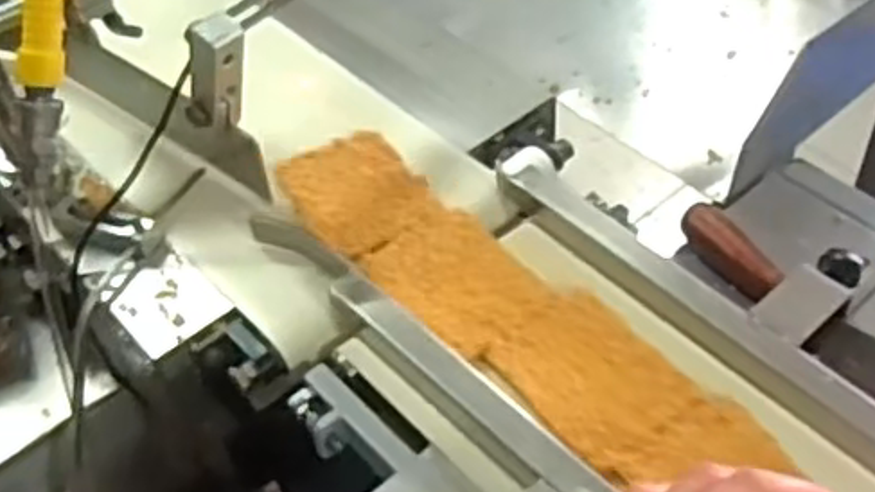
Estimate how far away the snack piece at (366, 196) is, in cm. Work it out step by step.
Edge pixels: (305, 151), (378, 250)
Actual span ≈ 7.1 cm
Span in pixels = √((378 − 305)² + (250 − 151)²) = 123 px
Focal length ≈ 1010 px
Distance = focal length × actual span / span in pixels = 1010 × 7.1 / 123 = 58.3 cm
